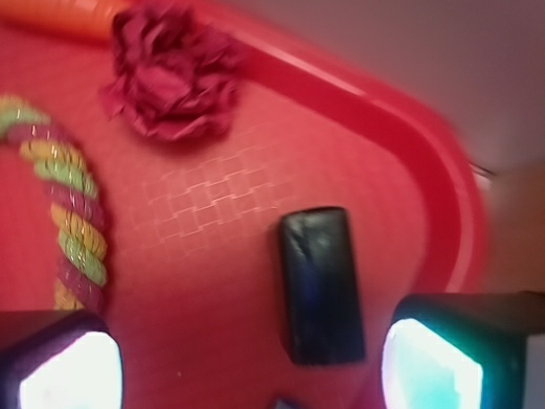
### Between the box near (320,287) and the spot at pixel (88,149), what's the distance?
About 110 millimeters

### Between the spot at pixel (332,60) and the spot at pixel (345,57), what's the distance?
About 5 millimeters

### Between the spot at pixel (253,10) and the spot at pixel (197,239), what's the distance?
About 94 millimeters

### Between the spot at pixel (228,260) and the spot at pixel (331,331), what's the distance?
About 56 millimeters

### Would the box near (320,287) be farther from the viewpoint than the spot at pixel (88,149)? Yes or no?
No

